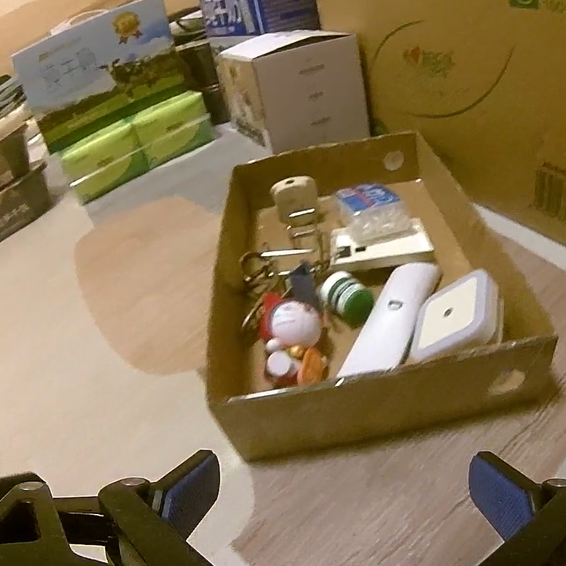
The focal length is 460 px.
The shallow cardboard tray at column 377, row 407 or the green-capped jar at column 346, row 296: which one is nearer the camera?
That's the shallow cardboard tray.
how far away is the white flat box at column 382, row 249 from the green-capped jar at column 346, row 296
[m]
Roughly 0.087 m in a straight line.
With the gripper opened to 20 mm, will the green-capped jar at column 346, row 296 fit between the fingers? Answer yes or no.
No
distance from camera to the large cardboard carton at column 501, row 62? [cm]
Estimated at 33.6 cm.
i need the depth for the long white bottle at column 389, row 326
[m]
Close to 0.346 m.
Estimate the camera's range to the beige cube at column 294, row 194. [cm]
Close to 45.7 cm.
